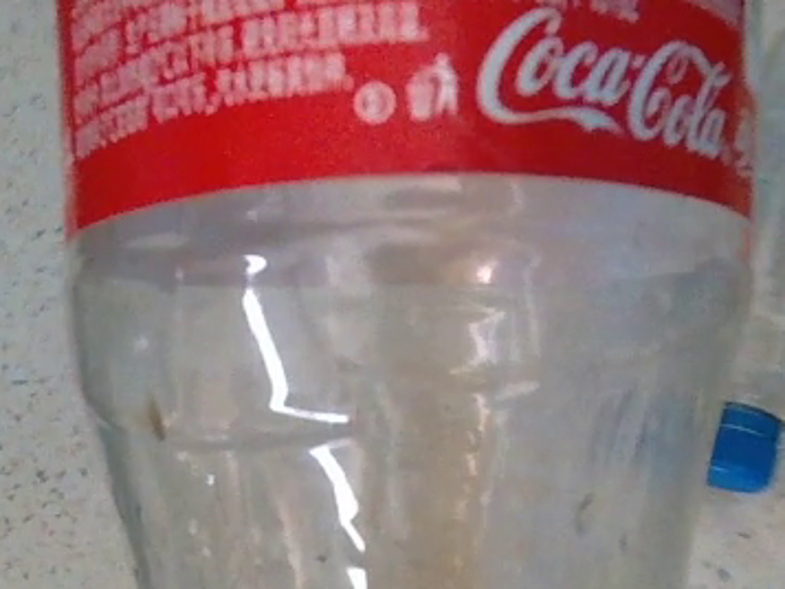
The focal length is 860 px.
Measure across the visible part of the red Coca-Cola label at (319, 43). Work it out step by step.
Physical span ≈ 5.7 cm
Edge pixels: (61, 50), (741, 32)
Span in the image = sqrt((741 - 61)^2 + (50 - 32)^2) = 680 px
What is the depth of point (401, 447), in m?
0.062
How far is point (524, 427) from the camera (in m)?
0.063
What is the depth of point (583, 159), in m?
0.063
